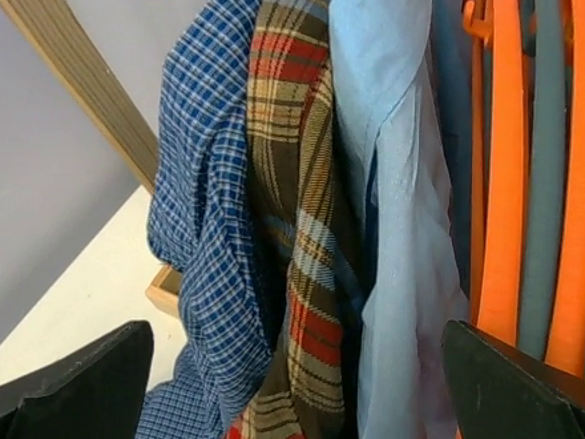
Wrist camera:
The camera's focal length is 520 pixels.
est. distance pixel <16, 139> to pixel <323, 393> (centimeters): 72.8
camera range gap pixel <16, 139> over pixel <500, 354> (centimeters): 66.8
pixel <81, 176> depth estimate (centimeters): 89.2
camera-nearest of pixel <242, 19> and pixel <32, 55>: pixel <242, 19>
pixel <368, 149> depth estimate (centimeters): 21.0
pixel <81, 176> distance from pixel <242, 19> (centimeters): 73.4
